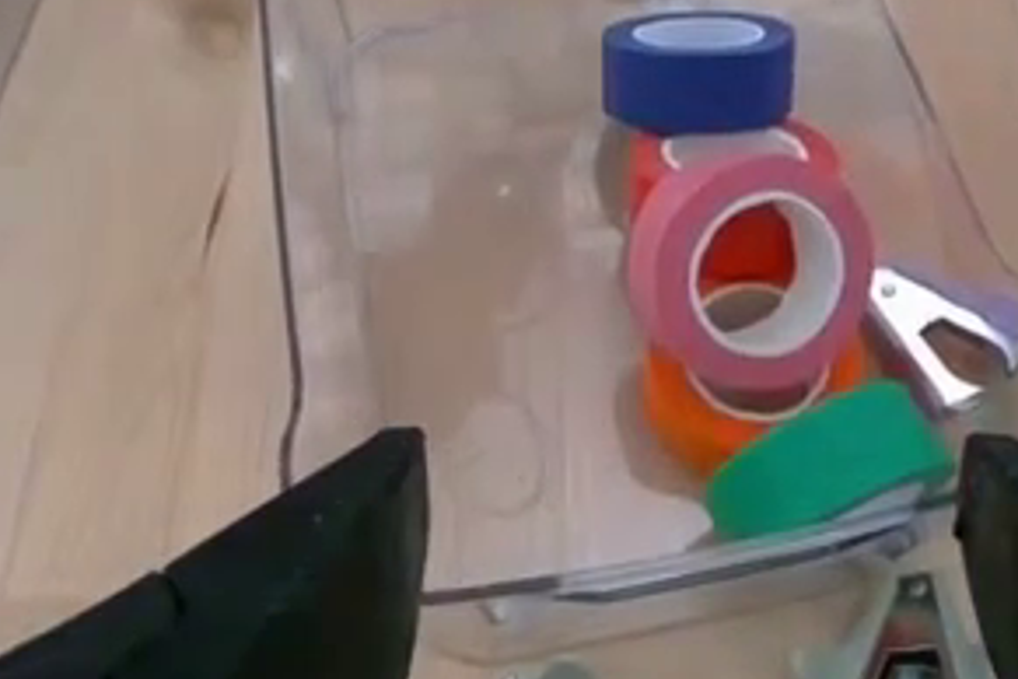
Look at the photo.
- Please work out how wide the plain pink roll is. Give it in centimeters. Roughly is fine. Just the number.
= 6
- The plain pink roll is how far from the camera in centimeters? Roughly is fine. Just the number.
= 29
